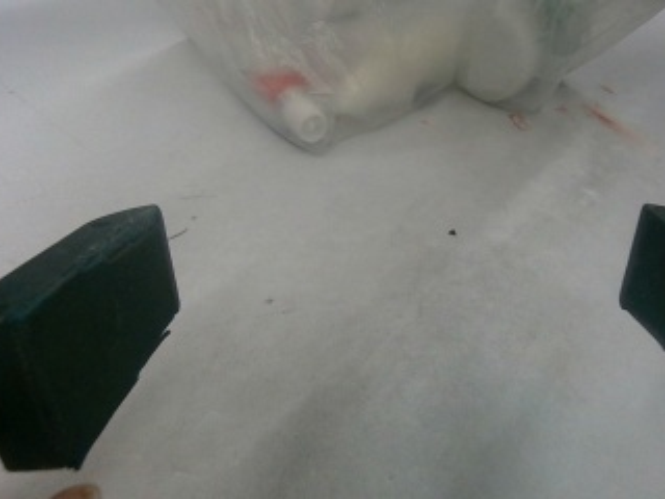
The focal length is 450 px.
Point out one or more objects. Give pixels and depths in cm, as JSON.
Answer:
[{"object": "white bottle", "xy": [393, 82], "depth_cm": 19.6}]

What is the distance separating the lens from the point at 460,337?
0.441ft

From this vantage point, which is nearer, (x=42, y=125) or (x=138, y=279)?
(x=138, y=279)

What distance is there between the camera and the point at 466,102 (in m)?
0.216

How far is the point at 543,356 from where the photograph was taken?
0.425 ft

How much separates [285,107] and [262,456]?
13.1cm

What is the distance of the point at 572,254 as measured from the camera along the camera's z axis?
0.154 meters

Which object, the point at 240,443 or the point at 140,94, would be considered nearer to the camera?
the point at 240,443

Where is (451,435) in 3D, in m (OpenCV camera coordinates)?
(0.032, 0.049, 0.116)

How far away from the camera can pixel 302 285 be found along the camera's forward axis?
0.149 m

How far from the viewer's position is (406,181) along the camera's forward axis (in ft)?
0.590

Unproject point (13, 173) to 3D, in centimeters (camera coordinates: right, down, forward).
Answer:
(-12.3, -3.0, 18.8)

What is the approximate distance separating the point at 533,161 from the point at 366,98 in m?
0.077

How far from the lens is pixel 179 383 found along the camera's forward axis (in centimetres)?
13.0

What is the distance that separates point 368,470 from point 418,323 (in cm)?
4.5

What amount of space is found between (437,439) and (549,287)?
6.6 cm

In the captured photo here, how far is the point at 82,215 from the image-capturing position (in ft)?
0.569

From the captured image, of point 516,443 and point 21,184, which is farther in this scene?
point 21,184
